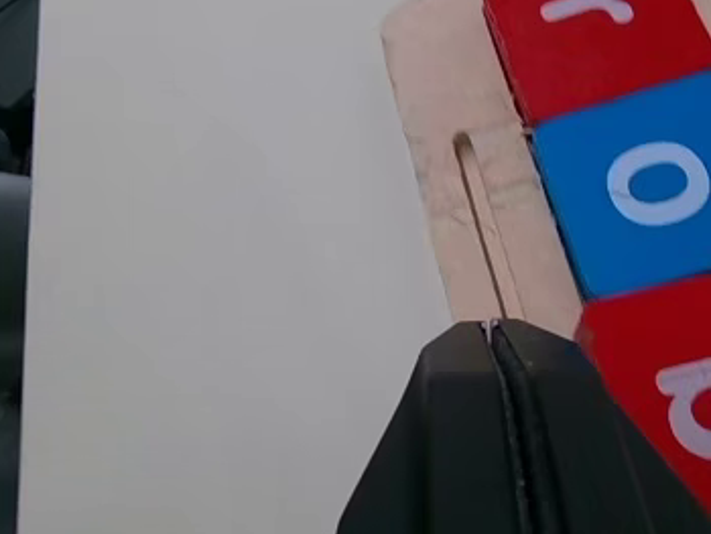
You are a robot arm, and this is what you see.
[request] If you measured straight from pixel column 665, row 303 to pixel column 82, row 405 with a ruler, what would you get? Roughly is fine.
[reply] 5 inches
[request] What's the distance from my viewpoint to pixel column 563, row 356? Roughly is fine.
[reply] 3 inches
[request] Which is the more distant of pixel column 614, row 254 and pixel column 82, row 405?
[reply] pixel column 82, row 405
[request] Given pixel column 63, row 451 and pixel column 665, row 303, return the one farther from the camera.
[reply] pixel column 63, row 451
